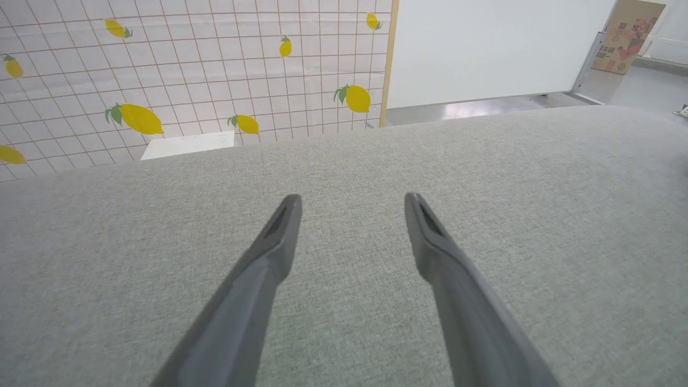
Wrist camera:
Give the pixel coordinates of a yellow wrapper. not in this picture
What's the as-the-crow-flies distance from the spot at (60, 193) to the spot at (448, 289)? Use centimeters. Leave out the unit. 30.5
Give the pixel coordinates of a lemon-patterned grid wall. (188, 80)
